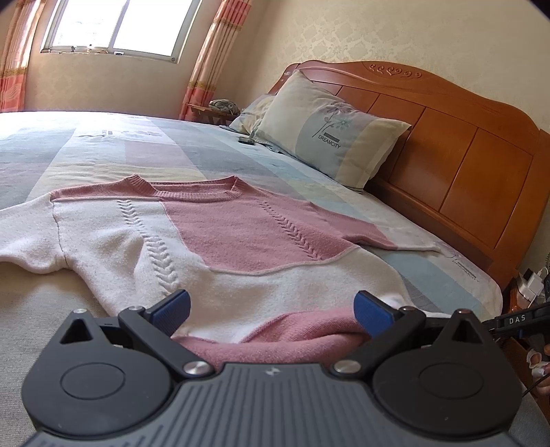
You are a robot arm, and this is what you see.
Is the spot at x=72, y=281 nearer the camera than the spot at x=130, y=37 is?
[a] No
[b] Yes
b
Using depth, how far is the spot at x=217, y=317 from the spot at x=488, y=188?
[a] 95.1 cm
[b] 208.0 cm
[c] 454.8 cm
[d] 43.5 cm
a
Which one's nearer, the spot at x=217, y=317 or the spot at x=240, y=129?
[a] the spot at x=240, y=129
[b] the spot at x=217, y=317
b
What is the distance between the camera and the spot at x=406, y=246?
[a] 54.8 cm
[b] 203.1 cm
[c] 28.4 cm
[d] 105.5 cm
a
